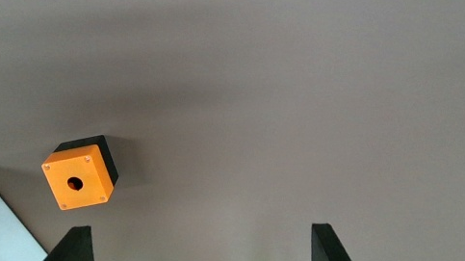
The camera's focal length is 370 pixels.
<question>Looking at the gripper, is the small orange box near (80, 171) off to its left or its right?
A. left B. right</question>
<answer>A.</answer>
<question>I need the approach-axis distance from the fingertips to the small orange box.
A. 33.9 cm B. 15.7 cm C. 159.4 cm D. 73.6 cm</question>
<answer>A.</answer>
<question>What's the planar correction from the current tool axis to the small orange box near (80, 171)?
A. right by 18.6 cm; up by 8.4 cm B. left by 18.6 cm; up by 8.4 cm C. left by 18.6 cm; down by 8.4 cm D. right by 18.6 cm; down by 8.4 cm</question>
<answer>C.</answer>
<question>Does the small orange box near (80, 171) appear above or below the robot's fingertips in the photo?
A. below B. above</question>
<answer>B.</answer>
